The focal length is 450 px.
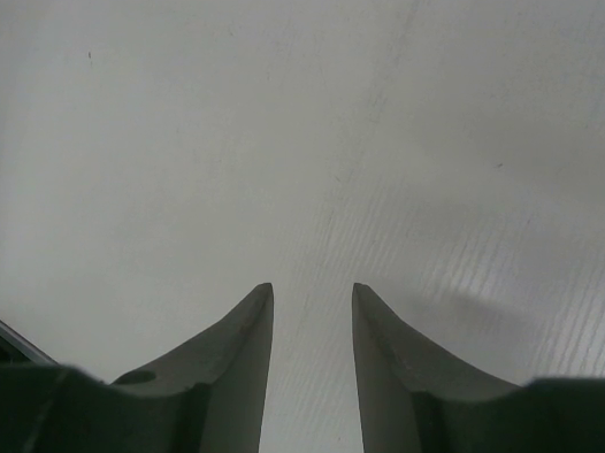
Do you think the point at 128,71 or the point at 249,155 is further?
the point at 128,71

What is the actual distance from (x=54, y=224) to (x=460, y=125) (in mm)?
363

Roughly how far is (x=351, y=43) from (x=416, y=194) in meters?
0.117

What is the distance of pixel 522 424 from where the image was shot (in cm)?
3.6

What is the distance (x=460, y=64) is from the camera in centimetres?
27.1

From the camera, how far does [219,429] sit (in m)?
0.072

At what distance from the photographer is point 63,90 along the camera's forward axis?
0.444 meters

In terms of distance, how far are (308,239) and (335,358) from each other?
0.078 m

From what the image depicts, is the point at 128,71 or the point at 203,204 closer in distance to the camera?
the point at 203,204

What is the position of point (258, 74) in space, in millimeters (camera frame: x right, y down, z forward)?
(-33, -113, 339)

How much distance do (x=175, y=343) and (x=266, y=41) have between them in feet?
0.774

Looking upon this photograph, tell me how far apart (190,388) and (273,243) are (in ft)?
0.802

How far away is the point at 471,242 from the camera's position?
0.252 meters

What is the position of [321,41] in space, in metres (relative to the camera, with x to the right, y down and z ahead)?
(0.013, -0.129, 0.318)

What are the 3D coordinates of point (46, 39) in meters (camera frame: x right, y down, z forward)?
(-0.261, -0.191, 0.469)

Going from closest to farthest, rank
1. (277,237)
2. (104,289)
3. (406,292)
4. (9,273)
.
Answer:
(406,292) → (277,237) → (104,289) → (9,273)

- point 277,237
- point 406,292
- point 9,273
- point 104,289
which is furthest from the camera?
point 9,273

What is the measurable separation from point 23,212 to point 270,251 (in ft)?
0.942

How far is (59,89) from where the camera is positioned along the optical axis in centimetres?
44.7

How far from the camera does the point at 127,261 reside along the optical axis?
1.218 ft

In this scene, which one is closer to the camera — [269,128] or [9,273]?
[269,128]

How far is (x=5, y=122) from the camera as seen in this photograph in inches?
18.96

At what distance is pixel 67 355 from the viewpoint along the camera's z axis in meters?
0.388
